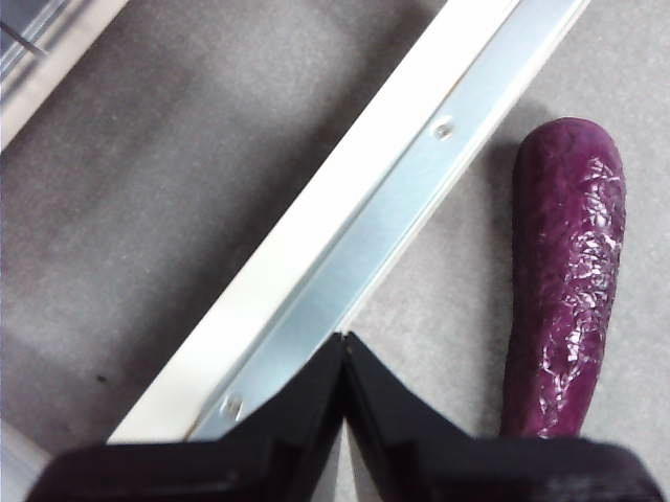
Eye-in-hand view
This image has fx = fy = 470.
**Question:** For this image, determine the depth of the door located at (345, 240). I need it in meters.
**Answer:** 0.172 meters

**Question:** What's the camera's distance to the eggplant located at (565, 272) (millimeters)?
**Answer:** 190 millimeters

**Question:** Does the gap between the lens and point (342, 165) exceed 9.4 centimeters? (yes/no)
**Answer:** yes

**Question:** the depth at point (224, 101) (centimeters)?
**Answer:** 21.1 centimeters

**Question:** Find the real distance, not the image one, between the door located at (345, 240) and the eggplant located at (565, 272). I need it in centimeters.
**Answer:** 9.0 centimeters

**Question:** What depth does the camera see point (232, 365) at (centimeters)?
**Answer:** 16.7 centimeters

